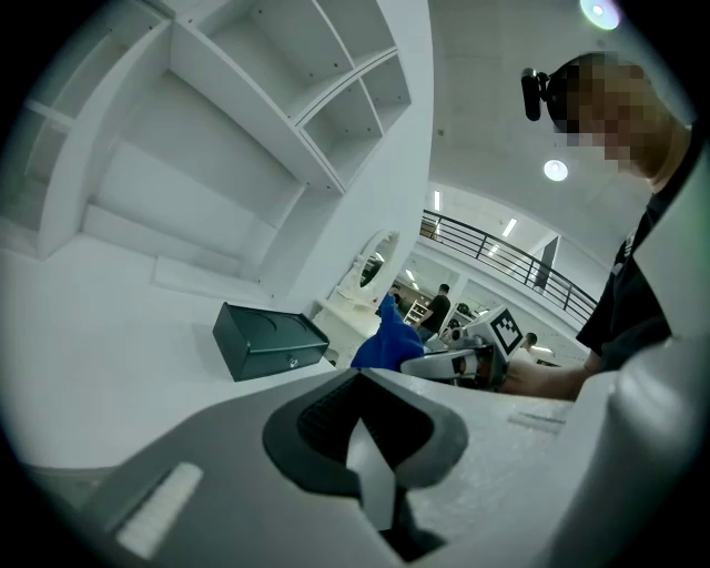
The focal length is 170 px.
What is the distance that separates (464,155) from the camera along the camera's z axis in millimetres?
3239

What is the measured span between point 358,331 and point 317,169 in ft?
2.89

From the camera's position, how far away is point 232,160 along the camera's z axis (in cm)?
41.8

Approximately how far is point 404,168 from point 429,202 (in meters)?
4.41

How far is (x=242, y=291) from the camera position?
544mm

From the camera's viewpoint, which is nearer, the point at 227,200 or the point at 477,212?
the point at 227,200

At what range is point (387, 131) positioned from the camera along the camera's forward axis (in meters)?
0.55

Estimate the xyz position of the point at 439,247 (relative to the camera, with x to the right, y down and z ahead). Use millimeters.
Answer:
(1878, -838, 3490)

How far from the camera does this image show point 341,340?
1.07 metres

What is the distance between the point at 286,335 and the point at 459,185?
18.033ft

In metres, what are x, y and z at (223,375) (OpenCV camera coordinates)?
(-0.233, 0.159, 0.227)

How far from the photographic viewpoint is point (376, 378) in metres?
0.10

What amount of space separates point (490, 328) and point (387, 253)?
1.56m

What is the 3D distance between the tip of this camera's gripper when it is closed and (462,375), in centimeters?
15.3

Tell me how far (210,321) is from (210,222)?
0.39m

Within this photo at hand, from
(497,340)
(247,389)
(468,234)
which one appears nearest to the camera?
(497,340)

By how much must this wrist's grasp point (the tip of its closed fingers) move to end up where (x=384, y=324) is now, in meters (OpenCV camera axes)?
(0.030, -0.001, 0.109)

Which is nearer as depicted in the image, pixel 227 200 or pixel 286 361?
pixel 286 361

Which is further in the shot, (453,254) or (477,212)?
(477,212)

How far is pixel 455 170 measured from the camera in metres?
3.64

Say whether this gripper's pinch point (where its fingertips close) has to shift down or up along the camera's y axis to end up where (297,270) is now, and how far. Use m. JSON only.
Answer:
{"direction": "up", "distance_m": 0.110}

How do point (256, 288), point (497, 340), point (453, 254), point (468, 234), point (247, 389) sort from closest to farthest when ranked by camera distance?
point (497, 340), point (247, 389), point (256, 288), point (453, 254), point (468, 234)

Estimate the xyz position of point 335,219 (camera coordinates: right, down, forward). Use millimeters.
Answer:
(-79, -252, 609)

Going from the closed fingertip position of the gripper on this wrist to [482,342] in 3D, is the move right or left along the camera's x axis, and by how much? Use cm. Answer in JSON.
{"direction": "right", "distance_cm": 16.5}

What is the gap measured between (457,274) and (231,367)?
13.336 ft

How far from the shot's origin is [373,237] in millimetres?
1344

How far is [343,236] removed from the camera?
1070 millimetres
